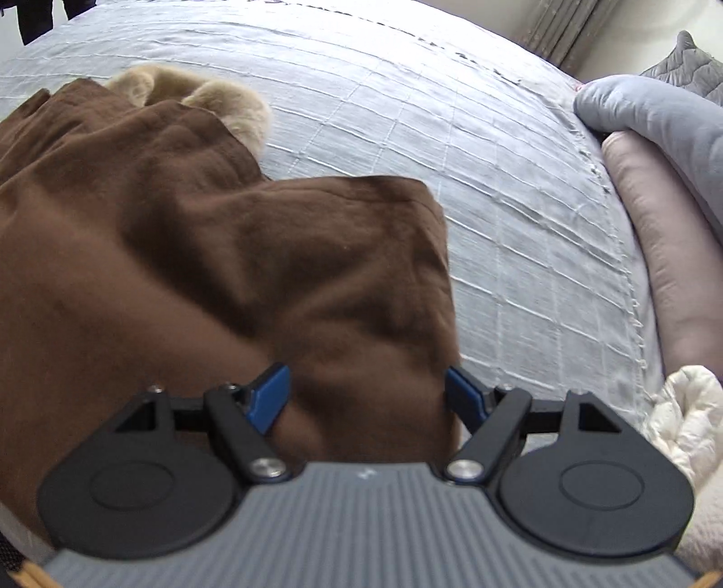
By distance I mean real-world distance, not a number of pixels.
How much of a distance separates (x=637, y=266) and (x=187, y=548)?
596 millimetres

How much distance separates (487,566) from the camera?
3.4 cm

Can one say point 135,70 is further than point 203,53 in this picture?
No

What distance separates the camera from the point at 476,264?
0.297 metres

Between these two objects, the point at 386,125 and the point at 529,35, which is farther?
the point at 529,35

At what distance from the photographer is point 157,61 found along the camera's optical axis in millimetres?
334

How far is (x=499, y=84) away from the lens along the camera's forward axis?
1.965 ft

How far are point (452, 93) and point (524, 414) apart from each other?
560 millimetres

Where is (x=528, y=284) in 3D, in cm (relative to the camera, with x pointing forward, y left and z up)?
(30.6, -16.0, 1.2)

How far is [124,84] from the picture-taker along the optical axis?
0.748 ft

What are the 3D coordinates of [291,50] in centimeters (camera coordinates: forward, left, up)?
(42.4, 11.7, 38.9)

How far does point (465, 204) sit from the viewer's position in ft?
1.104

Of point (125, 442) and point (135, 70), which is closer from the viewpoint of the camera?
point (125, 442)

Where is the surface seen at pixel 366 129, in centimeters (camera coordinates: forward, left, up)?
(35.3, -0.1, 19.1)

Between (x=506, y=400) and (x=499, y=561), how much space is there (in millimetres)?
57

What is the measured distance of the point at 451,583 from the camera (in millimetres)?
33

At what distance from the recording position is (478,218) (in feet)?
1.089

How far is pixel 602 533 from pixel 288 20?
78.7 centimetres

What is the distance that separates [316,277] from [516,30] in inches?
98.35

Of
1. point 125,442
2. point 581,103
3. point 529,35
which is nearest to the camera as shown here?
point 125,442

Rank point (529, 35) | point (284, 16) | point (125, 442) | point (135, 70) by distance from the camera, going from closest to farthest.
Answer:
point (125, 442)
point (135, 70)
point (284, 16)
point (529, 35)

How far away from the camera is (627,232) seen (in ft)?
1.469

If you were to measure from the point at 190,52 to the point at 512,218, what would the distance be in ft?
1.691
